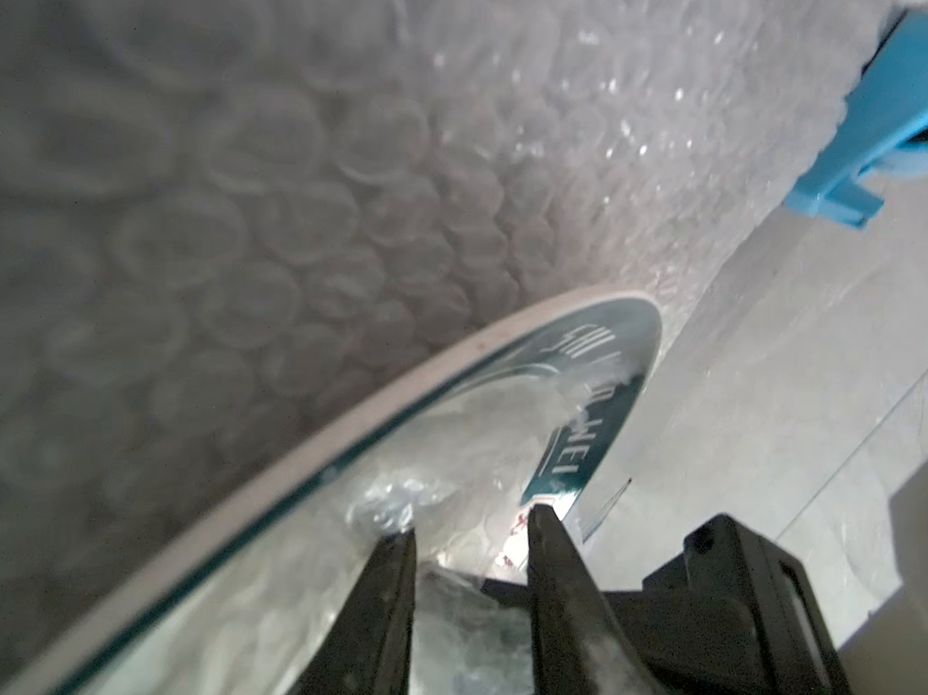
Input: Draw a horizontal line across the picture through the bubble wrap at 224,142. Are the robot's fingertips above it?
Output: no
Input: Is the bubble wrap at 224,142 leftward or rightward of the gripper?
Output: left
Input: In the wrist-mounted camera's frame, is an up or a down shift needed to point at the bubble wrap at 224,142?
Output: up
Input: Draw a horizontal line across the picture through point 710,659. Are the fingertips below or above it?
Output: above
